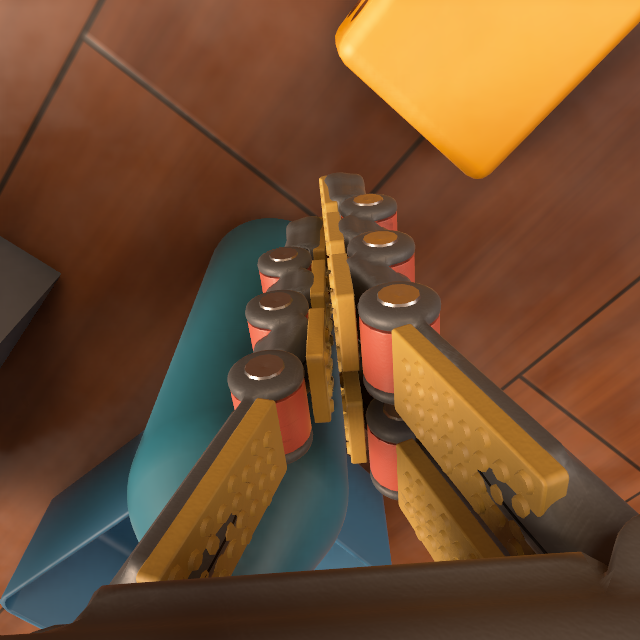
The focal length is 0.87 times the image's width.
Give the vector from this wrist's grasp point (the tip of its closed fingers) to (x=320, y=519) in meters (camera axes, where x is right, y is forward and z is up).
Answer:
(-0.003, -0.031, -0.066)

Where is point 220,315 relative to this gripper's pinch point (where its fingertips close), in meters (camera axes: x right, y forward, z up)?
(-0.035, 0.013, -0.015)

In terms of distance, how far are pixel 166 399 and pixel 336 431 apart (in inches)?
1.88

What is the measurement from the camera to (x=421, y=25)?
172mm

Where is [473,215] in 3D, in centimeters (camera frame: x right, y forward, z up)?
(7.0, 25.7, 4.8)

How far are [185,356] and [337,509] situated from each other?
6.4 cm

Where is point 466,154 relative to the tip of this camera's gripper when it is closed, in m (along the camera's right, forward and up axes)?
(0.048, 0.025, 0.040)

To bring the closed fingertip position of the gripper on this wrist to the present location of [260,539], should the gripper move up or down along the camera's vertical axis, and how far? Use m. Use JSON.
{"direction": "down", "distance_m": 0.066}

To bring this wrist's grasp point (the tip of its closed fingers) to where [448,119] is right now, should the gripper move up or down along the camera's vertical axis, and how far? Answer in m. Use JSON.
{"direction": "up", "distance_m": 0.050}

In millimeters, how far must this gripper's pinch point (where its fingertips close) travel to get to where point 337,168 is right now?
92

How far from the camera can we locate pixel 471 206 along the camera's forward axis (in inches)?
10.01

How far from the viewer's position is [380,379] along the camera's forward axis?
10.3 centimetres

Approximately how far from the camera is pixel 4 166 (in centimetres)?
24.4

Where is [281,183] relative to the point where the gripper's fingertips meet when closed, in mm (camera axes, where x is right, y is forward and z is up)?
(-20, 80, 44)

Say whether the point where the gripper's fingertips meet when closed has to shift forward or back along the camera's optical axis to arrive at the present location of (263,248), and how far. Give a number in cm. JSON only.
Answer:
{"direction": "forward", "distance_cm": 5.5}

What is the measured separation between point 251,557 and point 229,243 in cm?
14.6

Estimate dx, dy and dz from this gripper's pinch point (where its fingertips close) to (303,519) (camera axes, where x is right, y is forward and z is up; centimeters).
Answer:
(-0.7, -3.6, -6.4)

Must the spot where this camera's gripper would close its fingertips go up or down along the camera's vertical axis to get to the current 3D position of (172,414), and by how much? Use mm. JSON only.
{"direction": "down", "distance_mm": 41}

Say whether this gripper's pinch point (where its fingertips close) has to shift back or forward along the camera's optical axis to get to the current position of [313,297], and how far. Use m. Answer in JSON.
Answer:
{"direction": "back", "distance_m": 0.034}

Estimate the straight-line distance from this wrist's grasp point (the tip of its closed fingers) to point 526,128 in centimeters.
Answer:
8.5
